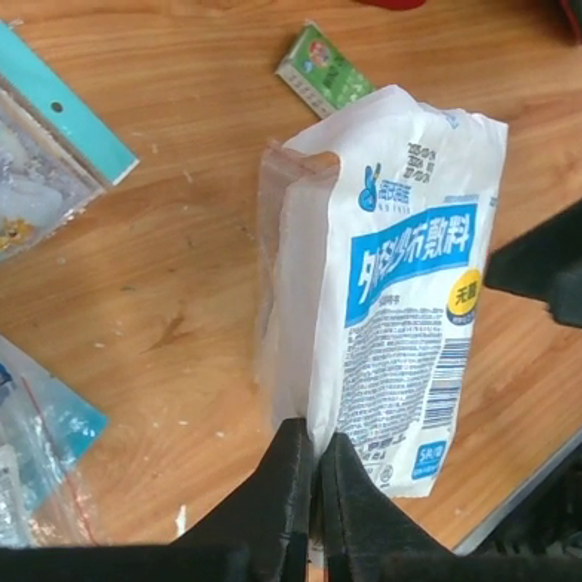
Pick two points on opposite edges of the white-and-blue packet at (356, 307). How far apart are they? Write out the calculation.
Real span ≈ 7.4 cm
Edge pixels: (332, 437), (397, 87)
Span in the image = √((397 − 332)² + (437 − 87)²) = 356 px
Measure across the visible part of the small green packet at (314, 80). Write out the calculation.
Real span ≈ 3.5 cm
Edge pixels: (298, 96), (341, 55)
Span in the image = √((341 − 298)² + (96 − 55)²) = 59 px
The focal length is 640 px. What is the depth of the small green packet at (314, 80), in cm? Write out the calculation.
Depth = focal length × real span ÷ span in the image = 640 × 3.5 ÷ 59 = 38.0 cm
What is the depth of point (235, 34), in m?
0.343
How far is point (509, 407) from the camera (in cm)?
47.1
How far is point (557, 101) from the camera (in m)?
0.542
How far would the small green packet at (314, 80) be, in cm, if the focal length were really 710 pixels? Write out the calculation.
Depth = focal length × real span ÷ span in the image = 710 × 3.5 ÷ 59 = 42.1 cm
